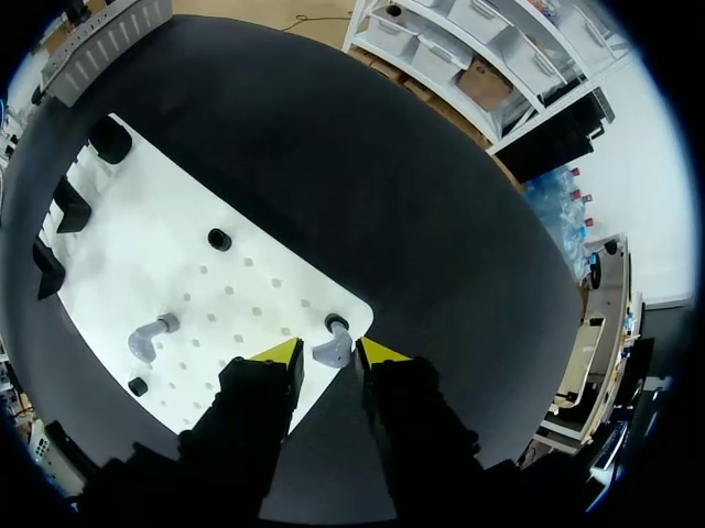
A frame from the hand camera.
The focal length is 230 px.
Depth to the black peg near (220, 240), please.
Roughly 114 millimeters
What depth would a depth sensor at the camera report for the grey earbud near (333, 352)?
Roughly 92 millimeters
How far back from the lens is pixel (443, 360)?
Roughly 147 millimeters
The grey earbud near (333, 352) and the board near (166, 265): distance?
Roughly 109 millimeters
